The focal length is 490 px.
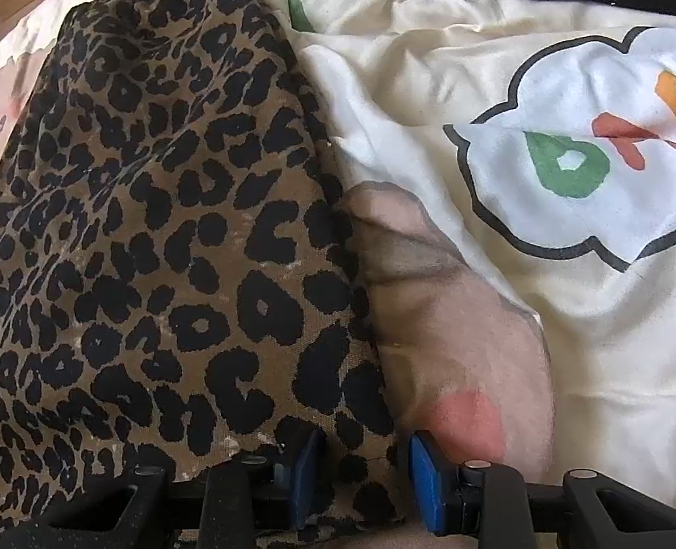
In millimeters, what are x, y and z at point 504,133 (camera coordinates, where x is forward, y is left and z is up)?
(161, -58, 52)

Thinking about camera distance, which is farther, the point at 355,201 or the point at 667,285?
the point at 355,201

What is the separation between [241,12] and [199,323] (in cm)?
15.9

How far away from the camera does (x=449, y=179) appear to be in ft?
0.519

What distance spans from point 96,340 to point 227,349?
75 millimetres

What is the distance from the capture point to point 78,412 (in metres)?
0.196

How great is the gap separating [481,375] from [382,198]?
7.1cm

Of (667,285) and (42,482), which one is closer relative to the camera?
(667,285)

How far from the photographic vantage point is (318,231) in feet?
0.550

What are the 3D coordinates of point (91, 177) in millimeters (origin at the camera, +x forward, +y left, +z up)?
(238, 136, 56)

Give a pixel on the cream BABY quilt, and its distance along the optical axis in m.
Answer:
[670,301], 0.119 m

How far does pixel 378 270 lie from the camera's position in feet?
0.558

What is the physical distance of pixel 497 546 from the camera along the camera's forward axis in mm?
59

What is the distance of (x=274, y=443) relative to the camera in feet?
0.516

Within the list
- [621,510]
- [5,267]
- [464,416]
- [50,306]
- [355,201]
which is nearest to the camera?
[621,510]

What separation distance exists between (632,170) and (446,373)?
0.094 m

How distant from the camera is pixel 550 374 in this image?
13.3cm

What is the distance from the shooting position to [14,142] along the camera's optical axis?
0.298m
